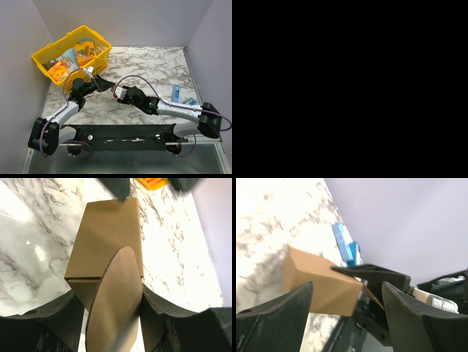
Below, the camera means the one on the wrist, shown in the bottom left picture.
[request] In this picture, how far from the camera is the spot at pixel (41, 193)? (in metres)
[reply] 0.241 metres.
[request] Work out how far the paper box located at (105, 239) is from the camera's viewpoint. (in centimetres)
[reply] 10.4 centimetres.
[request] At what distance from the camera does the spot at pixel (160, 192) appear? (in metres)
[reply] 0.421 metres.
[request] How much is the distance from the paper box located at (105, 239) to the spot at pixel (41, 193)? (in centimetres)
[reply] 21.0 centimetres.
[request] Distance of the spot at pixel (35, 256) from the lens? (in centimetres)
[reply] 22.9 centimetres.
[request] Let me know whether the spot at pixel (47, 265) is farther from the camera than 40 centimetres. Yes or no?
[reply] No.
